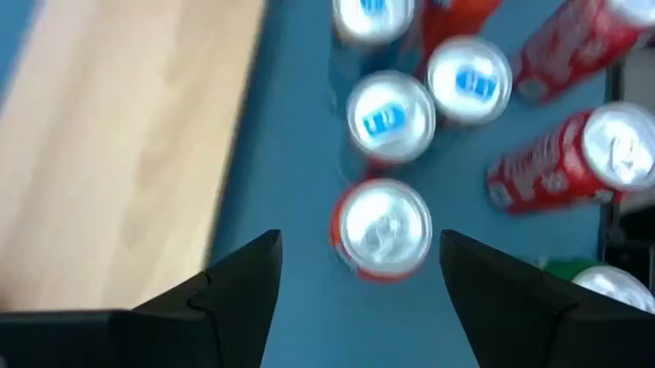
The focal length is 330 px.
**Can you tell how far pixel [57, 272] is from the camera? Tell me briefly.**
Somewhere near 24.5 centimeters.

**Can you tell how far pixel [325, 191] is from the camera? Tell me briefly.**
Somewhere near 31.5 centimeters.

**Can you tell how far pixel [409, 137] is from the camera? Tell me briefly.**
Somewhere near 19.0 centimeters.

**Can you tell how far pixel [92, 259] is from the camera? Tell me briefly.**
Somewhere near 24.9 centimeters.

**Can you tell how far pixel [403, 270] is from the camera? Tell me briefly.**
Somewhere near 18.8 centimeters.

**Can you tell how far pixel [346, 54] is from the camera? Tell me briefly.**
Somewhere near 22.2 centimeters.

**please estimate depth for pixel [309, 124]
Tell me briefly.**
Looks like 32.8 centimeters.

